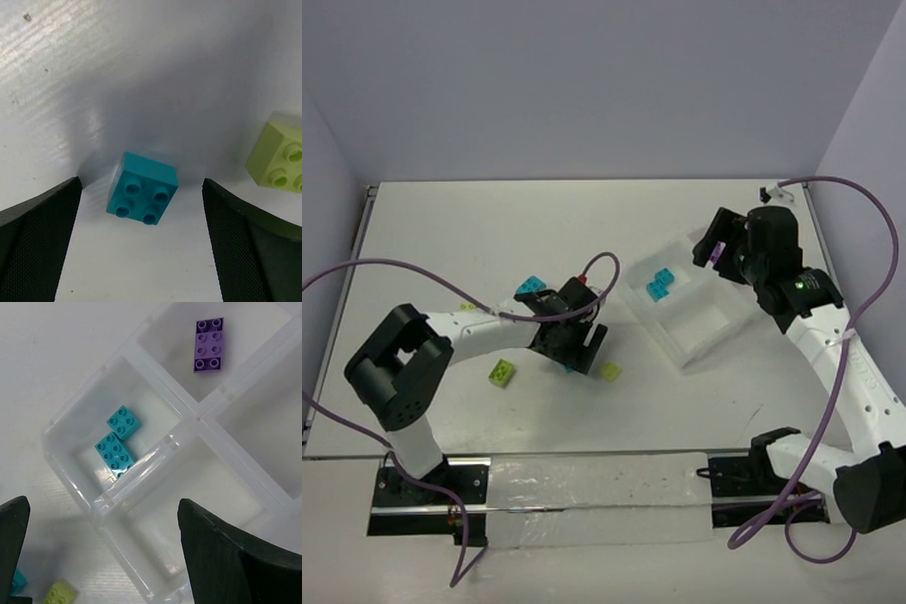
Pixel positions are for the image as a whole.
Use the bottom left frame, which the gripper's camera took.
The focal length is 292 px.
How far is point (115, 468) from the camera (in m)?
0.368
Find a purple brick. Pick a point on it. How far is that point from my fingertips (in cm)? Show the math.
Where the fingertips would meet: pixel (102, 504), depth: about 14.9 cm
Purple brick: pixel (209, 344), depth: about 33.1 cm
Ahead = object depth - fingertip depth = 33.1 - 14.9 = 18.2 cm
Right of the fingertips: about 11.7 cm
Down from the fingertips: about -16.1 cm
Distance = sqrt(ahead^2 + right^2 + down^2) = sqrt(18.2^2 + 11.7^2 + (-16.1)^2) = 27.0 cm
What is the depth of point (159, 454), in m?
0.289
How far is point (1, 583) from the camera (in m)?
0.115
